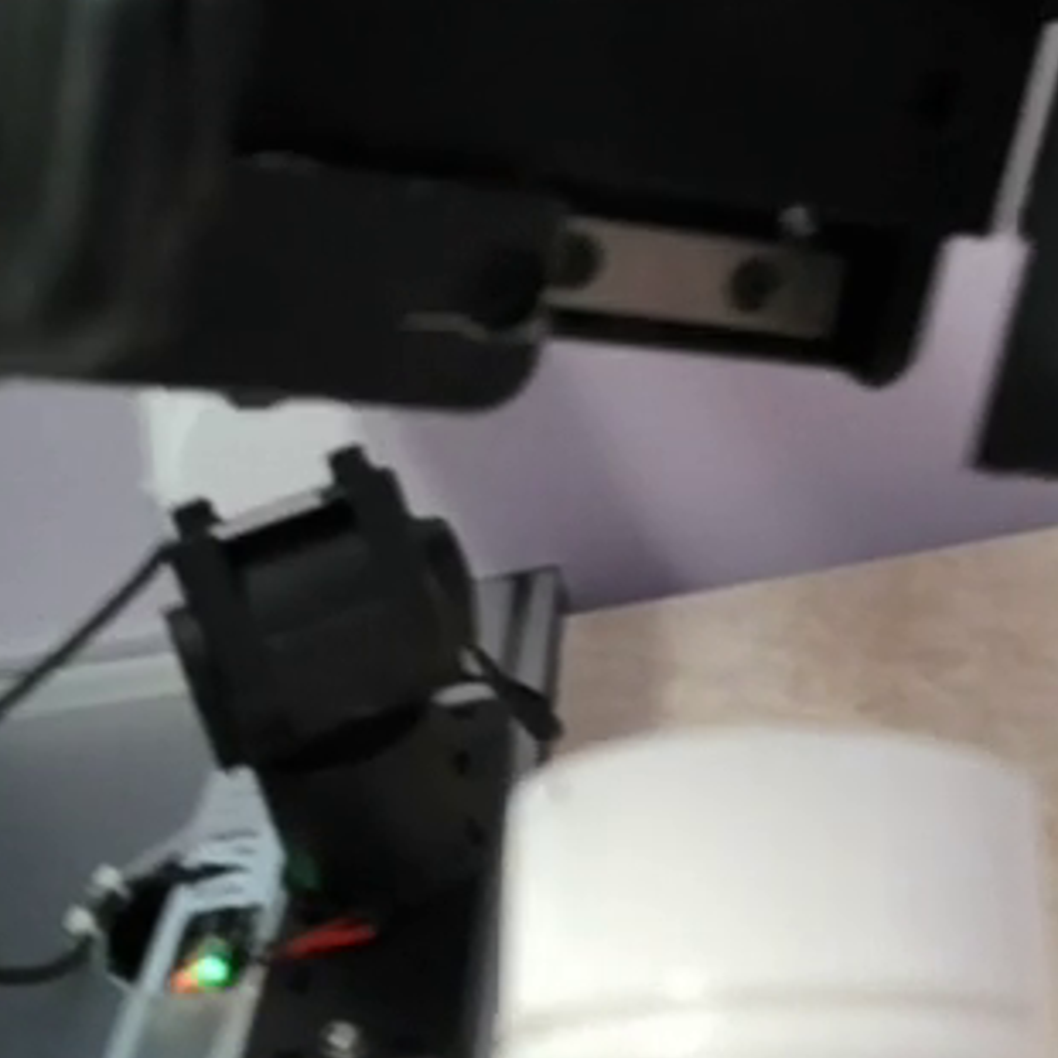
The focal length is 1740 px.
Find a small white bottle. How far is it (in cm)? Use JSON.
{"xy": [776, 1035], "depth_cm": 7.4}
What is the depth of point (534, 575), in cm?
76.5
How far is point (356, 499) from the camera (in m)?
0.48
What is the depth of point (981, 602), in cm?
67.7
